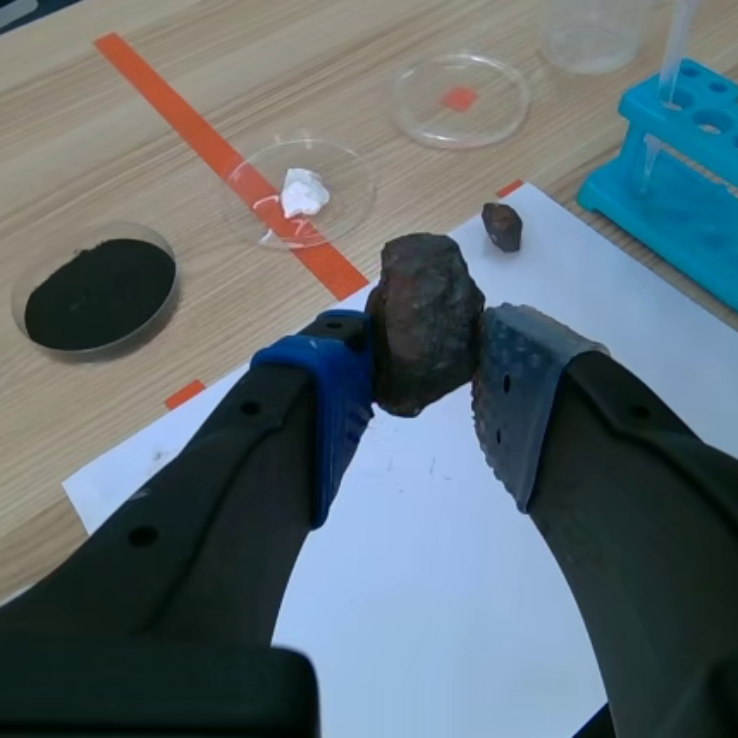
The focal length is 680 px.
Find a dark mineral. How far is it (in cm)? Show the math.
Position in the image: (424, 307)
Endpoints: (372, 325), (479, 325)
Span in pixels = 479 - 372 = 107 px
Physical span: about 2.1 cm
Distance = focal length * physical span / span in pixels = 680 * 2.1 / 107 = 13.3 cm
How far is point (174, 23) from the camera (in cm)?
51.1
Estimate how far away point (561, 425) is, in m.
0.111
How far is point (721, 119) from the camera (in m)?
0.312
